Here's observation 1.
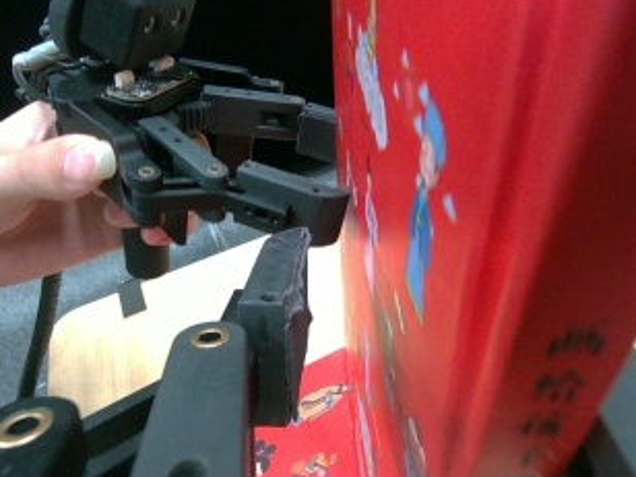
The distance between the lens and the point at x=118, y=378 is fourteen inches.
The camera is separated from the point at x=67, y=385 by fourteen inches.
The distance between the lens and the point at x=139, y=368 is fourteen inches.
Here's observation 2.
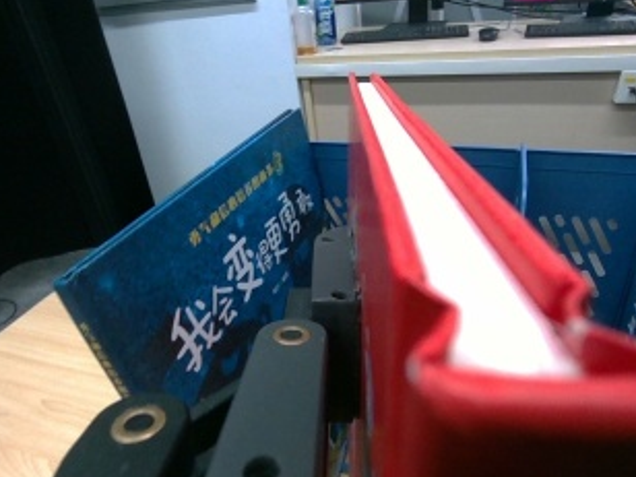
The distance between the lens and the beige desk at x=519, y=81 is forty-nine inches.
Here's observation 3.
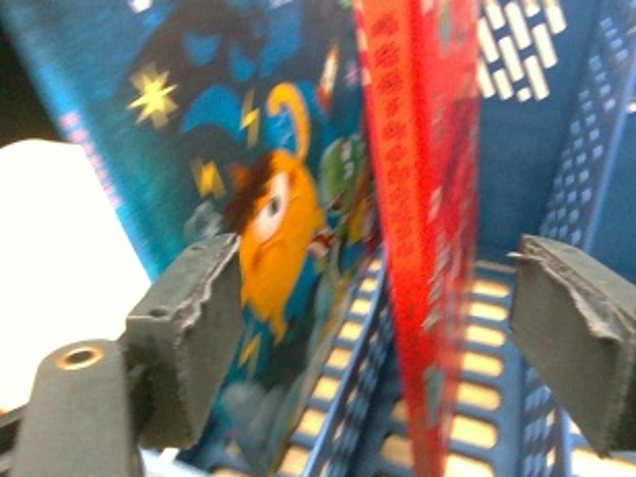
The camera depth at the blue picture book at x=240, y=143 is seven inches.
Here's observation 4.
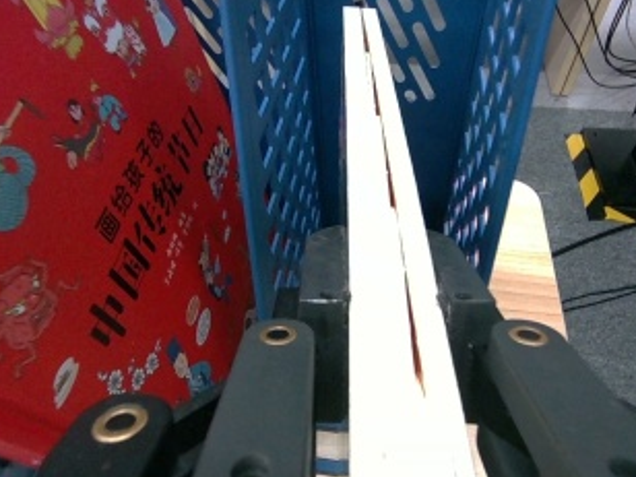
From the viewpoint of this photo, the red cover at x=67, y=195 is five inches away.
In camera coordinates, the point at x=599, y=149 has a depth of forty-seven inches.
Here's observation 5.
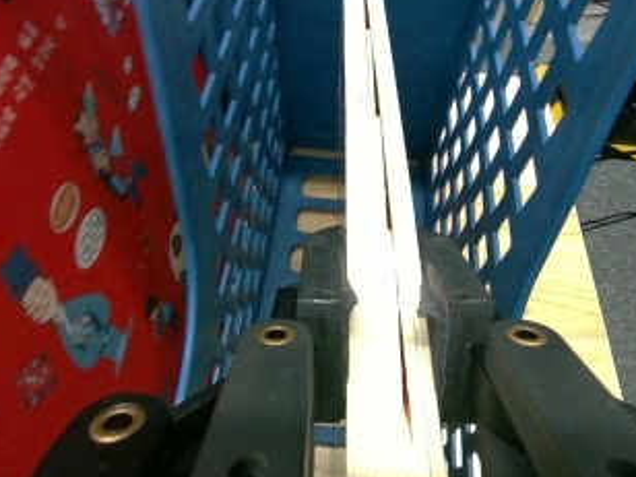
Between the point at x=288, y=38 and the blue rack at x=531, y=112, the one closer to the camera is the blue rack at x=531, y=112.
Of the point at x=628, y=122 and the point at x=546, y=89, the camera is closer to the point at x=546, y=89.
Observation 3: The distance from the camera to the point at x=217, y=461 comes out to ten inches.
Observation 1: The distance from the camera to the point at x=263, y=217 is seven inches.
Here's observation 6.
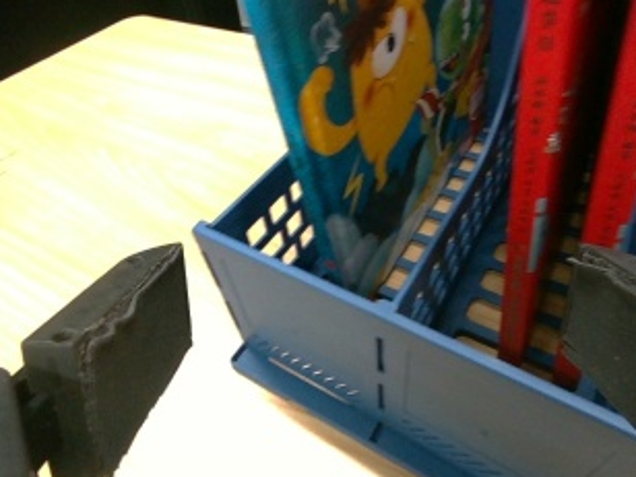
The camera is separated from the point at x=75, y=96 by nineteen inches.
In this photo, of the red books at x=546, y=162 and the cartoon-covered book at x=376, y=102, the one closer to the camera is the red books.
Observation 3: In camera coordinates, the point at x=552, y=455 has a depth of seven inches.
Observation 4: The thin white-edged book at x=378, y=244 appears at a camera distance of four inches.
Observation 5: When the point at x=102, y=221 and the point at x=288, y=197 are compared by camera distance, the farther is the point at x=288, y=197.
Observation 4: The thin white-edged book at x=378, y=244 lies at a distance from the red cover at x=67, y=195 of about four inches.
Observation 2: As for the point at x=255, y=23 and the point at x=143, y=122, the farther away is the point at x=143, y=122.
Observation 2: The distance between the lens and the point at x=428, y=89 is fifty-three inches.
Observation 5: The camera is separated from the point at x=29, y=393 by four inches.
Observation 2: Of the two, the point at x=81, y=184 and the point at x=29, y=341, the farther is the point at x=81, y=184.
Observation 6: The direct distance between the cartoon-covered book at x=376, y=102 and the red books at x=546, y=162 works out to three inches.
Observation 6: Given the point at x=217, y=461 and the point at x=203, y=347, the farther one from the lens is the point at x=203, y=347.
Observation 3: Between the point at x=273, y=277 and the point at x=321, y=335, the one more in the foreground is the point at x=273, y=277.
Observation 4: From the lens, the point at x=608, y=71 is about fifty-five inches away.
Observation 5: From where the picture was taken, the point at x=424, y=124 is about nine inches away.
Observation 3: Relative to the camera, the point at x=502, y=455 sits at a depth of nine inches.
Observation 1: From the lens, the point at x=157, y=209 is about six inches away.
